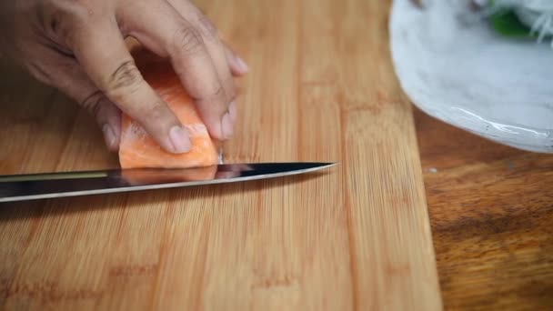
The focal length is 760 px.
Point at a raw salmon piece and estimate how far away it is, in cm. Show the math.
Position in the image: (183, 110)
Endpoints: (151, 53), (174, 167)
Span in pixels = √((174 - 151)² + (167 - 53)²) = 116 px
True span ≈ 5.8 cm
Depth = focal length × true span / span in pixels = 760 × 5.8 / 116 = 38.0 cm
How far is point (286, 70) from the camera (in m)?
0.448
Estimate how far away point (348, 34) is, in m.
0.472
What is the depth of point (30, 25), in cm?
37.6
